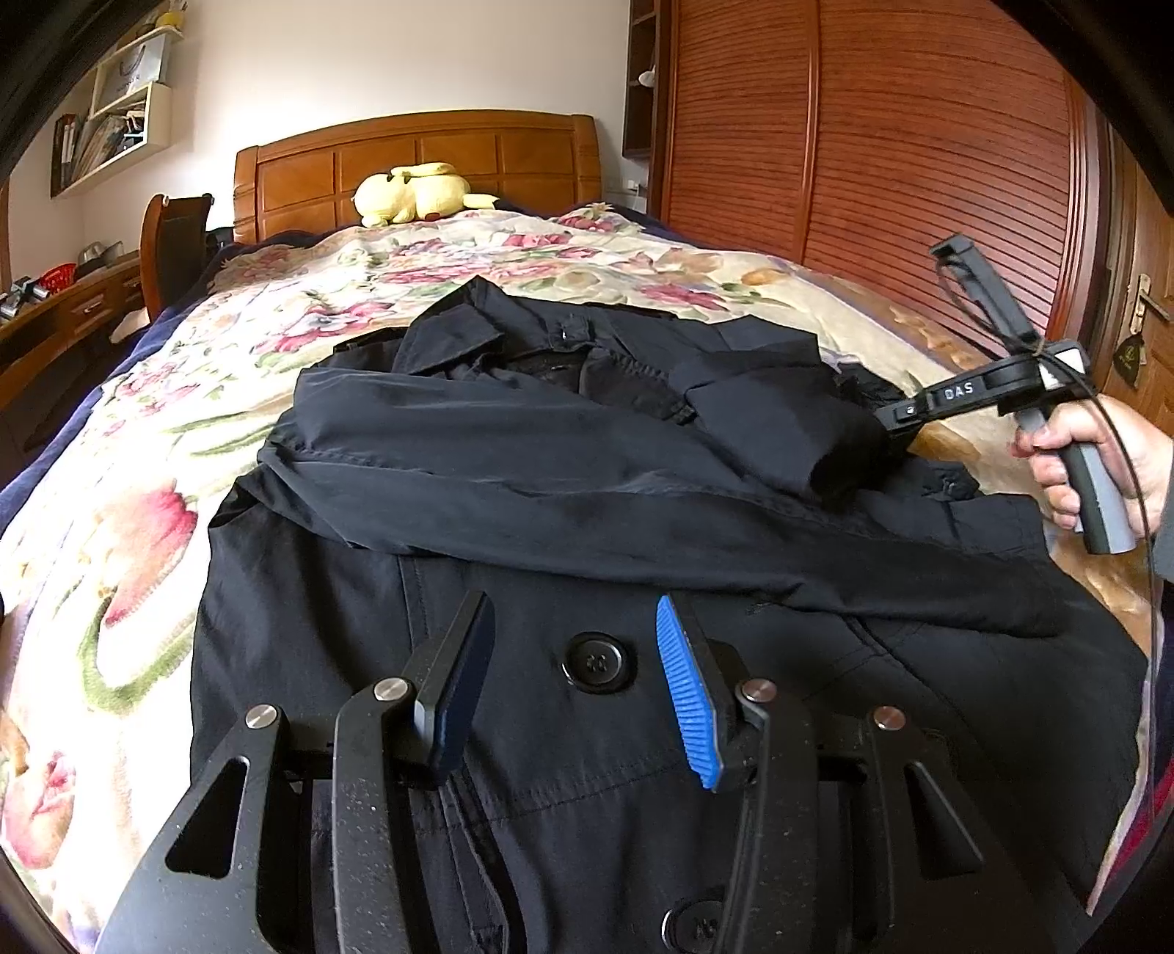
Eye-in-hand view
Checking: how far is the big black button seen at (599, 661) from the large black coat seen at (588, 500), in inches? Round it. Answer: 3
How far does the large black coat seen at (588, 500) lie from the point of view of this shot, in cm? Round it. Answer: 22
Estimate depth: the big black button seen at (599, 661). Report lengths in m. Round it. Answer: 0.15
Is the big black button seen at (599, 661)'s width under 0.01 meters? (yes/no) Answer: No.
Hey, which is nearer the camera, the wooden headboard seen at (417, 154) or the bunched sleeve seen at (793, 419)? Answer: bunched sleeve
